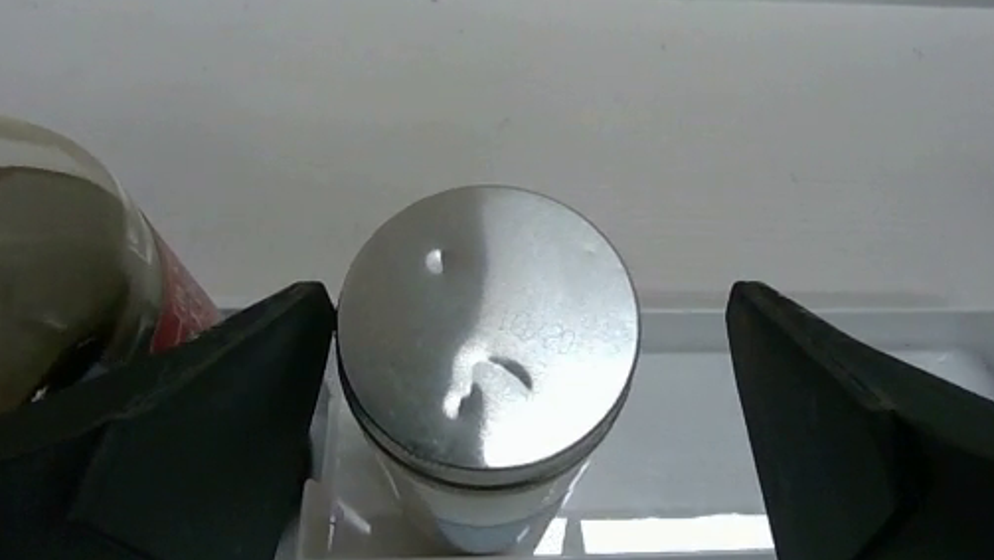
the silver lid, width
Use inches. Close to 2.2 in.
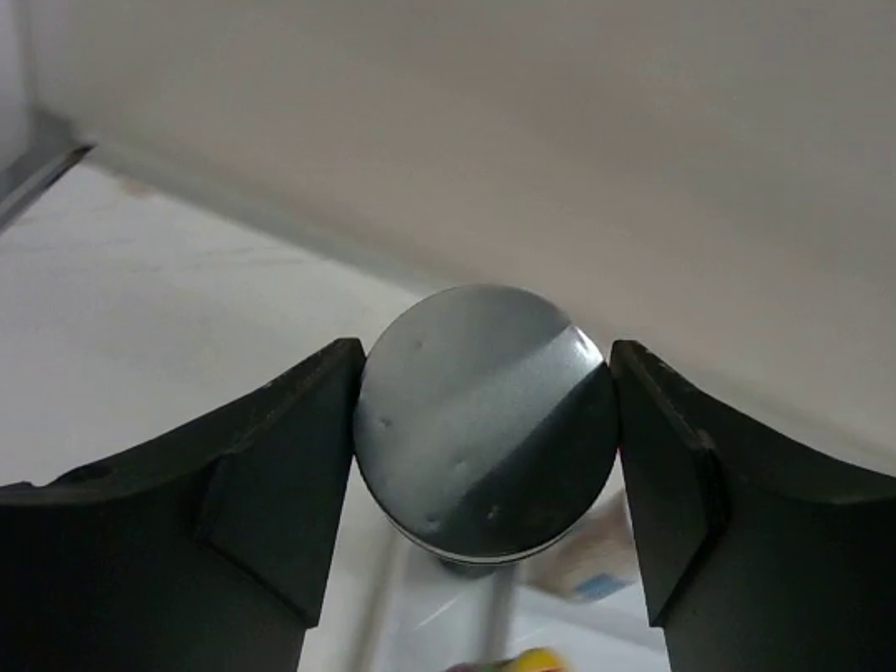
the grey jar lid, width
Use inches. Close to 2.2 in.
